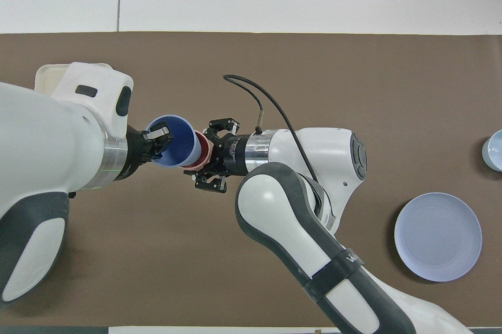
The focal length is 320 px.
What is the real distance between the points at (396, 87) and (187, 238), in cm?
70.5
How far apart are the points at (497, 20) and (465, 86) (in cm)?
23.0
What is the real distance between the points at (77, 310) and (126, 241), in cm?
20.7
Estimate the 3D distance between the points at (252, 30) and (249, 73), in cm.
12.7
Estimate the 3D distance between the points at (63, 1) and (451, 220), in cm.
123.8
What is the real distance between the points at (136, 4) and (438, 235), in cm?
104.6
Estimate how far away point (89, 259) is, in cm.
82.2
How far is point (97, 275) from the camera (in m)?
0.815
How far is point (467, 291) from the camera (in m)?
0.816
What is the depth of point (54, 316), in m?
0.809
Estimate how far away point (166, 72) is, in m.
0.889
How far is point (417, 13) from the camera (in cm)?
91.2
